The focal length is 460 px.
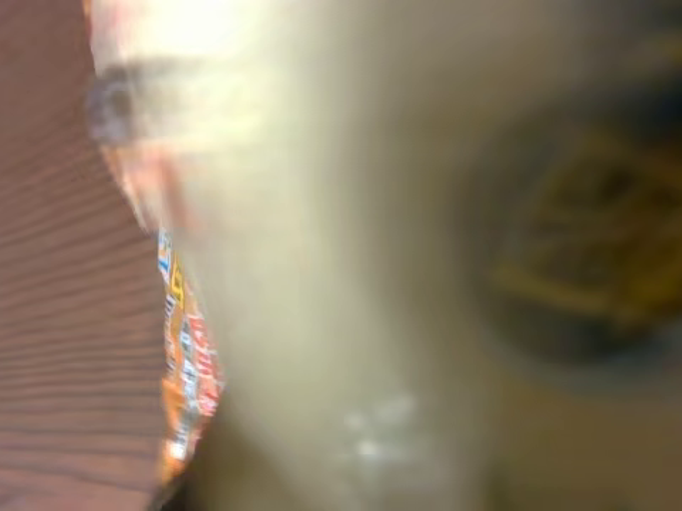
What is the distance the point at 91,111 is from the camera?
0.12 metres

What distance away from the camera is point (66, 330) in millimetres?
148

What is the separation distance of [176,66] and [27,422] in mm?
154

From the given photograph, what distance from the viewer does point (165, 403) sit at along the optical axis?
143 millimetres

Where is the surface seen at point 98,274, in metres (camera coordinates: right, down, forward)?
(-0.076, 0.006, 0.137)

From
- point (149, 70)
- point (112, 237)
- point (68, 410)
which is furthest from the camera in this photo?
point (68, 410)

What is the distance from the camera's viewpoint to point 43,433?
0.17 meters

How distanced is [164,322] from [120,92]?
66 mm

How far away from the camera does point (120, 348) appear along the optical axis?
14.2cm

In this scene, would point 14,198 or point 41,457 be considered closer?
point 14,198

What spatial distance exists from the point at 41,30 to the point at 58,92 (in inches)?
0.67

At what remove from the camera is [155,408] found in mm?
145

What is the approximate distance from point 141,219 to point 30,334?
0.07 m

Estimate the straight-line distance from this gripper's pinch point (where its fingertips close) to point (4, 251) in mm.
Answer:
123

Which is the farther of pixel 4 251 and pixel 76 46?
pixel 4 251

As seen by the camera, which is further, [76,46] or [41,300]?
[41,300]

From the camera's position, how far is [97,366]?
0.15m

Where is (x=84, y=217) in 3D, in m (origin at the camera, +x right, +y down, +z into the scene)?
(-0.078, -0.011, 0.132)

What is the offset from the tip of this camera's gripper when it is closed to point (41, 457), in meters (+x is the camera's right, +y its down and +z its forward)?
(-0.110, 0.047, 0.079)

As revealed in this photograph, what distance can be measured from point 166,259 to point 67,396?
0.255 feet

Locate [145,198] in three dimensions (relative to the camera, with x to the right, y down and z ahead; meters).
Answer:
(-0.053, -0.016, 0.120)

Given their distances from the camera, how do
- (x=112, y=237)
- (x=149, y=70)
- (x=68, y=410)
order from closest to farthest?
(x=149, y=70) < (x=112, y=237) < (x=68, y=410)

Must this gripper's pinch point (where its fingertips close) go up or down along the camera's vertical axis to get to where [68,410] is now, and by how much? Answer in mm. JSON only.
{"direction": "down", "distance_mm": 23}

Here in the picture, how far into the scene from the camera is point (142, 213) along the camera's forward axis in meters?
0.12

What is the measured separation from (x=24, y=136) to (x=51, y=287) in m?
0.05

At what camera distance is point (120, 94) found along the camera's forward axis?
0.374 ft
